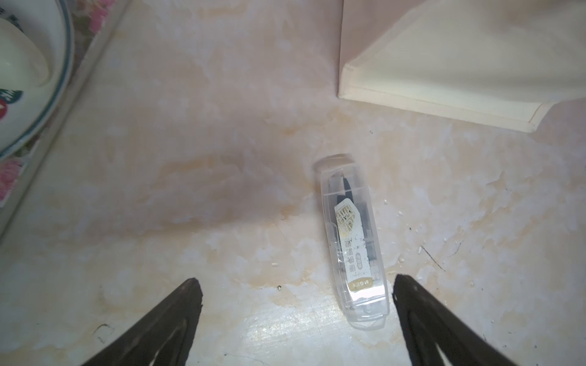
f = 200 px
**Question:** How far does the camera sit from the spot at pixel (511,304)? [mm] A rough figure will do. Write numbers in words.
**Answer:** two hundred twelve millimetres

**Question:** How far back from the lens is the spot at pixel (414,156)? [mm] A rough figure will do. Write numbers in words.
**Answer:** two hundred fifteen millimetres

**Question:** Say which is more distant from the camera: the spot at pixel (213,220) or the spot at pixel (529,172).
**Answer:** the spot at pixel (529,172)

